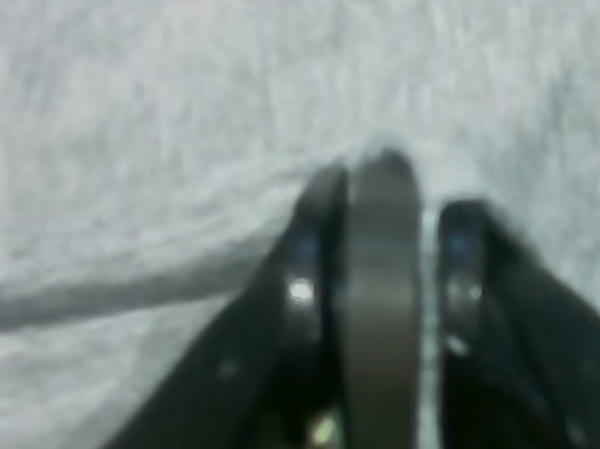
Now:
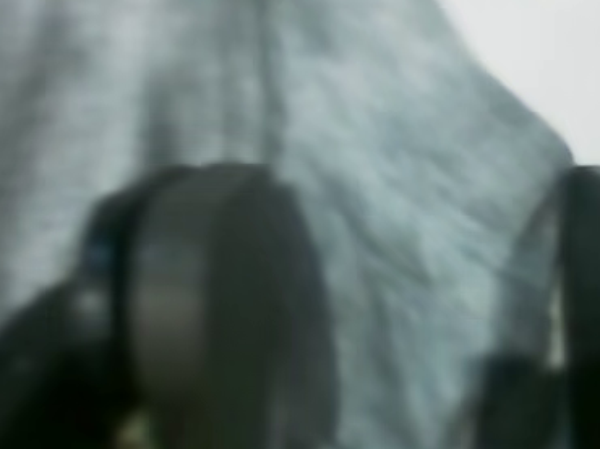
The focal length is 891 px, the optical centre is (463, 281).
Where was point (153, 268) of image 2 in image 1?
moved
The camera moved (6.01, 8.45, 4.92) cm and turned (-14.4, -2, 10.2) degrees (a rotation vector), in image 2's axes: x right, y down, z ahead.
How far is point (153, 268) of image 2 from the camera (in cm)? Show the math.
Same point in image 1: it moved, so can't triangulate
Estimated depth: about 8.0 cm
